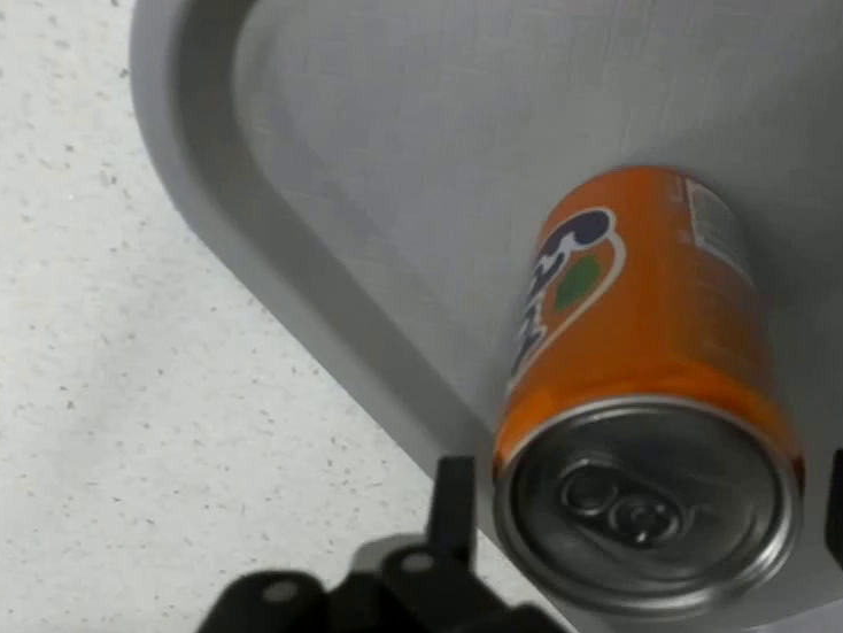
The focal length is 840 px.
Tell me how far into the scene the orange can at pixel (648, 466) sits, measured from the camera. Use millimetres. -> approx. 143 millimetres
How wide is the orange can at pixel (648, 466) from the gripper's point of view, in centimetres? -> approx. 4.7 centimetres
